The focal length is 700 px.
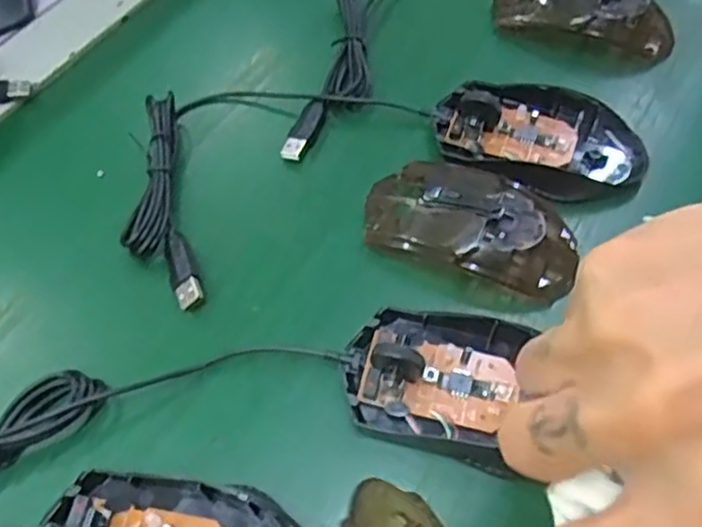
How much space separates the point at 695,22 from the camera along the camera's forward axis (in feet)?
1.445

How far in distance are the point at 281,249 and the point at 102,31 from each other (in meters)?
0.223

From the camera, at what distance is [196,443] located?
1.026 feet

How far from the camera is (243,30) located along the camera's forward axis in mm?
595

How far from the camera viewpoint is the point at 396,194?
0.361 m

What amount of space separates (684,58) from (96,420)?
391 millimetres

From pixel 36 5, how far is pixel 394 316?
0.341 m

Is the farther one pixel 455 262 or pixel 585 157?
pixel 585 157

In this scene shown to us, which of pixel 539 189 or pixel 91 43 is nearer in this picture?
pixel 539 189

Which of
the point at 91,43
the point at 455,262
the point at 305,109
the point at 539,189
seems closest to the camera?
the point at 455,262

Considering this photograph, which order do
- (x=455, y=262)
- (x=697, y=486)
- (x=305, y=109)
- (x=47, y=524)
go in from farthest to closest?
(x=305, y=109) > (x=455, y=262) > (x=47, y=524) > (x=697, y=486)

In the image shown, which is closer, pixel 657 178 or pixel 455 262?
pixel 455 262

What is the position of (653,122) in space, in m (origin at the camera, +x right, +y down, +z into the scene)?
(0.173, -0.081, 0.399)

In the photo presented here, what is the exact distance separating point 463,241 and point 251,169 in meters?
0.136

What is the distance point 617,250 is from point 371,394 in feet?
0.517

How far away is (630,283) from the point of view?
0.550 ft

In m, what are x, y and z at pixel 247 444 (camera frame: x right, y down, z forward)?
(-0.047, 0.082, 0.316)

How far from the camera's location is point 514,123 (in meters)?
0.395

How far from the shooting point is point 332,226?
0.370 meters

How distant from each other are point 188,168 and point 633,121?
257 millimetres

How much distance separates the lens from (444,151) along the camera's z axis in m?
0.385

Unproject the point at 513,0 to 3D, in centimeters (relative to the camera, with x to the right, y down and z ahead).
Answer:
(10.4, -16.8, 44.6)

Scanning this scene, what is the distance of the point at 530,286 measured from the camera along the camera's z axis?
33.7cm
